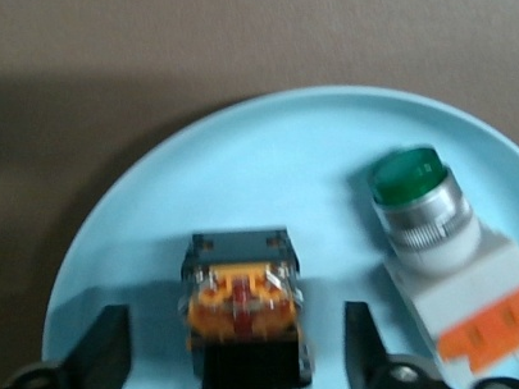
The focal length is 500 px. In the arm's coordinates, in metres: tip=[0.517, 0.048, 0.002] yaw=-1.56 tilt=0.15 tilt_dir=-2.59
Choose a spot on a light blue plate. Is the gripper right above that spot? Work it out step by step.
Light blue plate: pixel (277, 158)
Spot straight below the gripper: (238, 324)
Offset right in the picture ≈ 0.014 m
Offset up in the picture ≈ 0.056 m
Picture right, in the arm's axes = (cos(yaw), sin(yaw)) = (cos(-1.56), sin(-1.56)) = (0.011, -1.000)
Picture up, in the arm's axes = (-sin(yaw), cos(yaw)) = (1.000, 0.011)
Move = offset right * picture right + offset up * picture up = 0.014 * (0.011, -1.000) + 0.056 * (1.000, 0.011) = (0.056, -0.013) m
New position = tip + move = (0.517, 0.048) + (0.056, -0.013) = (0.573, 0.035) m
Distance to move = sqrt(0.056^2 + (-0.013)^2) = 0.057 m
Lined up (within 0.02 m)? 0.057 >= 0.02, so no
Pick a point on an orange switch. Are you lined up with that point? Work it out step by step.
Orange switch: pixel (245, 305)
Spot straight below the gripper: (238, 324)
Offset right in the picture ≈ 0.002 m
Offset up in the picture ≈ 0.019 m
Picture right, in the arm's axes = (cos(yaw), sin(yaw)) = (cos(-1.56), sin(-1.56)) = (0.011, -1.000)
Picture up, in the arm's axes = (-sin(yaw), cos(yaw)) = (1.000, 0.011)
Move = offset right * picture right + offset up * picture up = 0.002 * (0.011, -1.000) + 0.019 * (1.000, 0.011) = (0.019, -0.002) m
New position = tip + move = (0.517, 0.048) + (0.019, -0.002) = (0.536, 0.046) m
Distance to move = sqrt(0.019^2 + (-0.002)^2) = 0.019 m
Lined up (within 0.02 m)? 0.019 < 0.02, so yes
